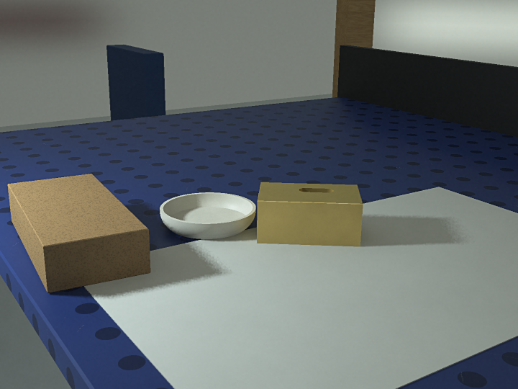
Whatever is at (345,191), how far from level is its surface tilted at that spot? 0 degrees
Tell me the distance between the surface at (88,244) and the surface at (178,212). 18.6 cm
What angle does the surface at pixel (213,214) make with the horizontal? 0 degrees
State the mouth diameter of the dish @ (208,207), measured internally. 9.6 cm
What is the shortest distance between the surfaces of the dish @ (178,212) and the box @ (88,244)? 4.6 cm
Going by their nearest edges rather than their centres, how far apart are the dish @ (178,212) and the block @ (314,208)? 0.4 cm
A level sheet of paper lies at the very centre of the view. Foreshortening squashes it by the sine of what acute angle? 18 degrees
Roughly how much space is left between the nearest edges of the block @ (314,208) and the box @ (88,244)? 11.9 cm
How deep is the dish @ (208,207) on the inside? 1.5 cm
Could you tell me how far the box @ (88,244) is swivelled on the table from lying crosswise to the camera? 62 degrees
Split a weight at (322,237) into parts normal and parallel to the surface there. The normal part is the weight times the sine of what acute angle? 0 degrees
